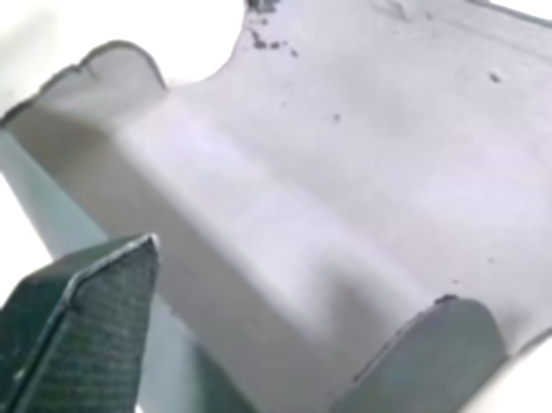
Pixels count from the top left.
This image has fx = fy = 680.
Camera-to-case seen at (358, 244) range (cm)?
Approx. 17.0 cm.
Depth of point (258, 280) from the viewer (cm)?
Approx. 17.2 cm.
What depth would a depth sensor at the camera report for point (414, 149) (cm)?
Approx. 17.4 cm.
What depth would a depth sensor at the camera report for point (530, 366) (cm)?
Approx. 13.2 cm.
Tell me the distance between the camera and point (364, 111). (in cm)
Approx. 18.9 cm.
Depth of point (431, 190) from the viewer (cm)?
Approx. 16.8 cm.
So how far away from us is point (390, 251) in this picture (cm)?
Approx. 16.5 cm.
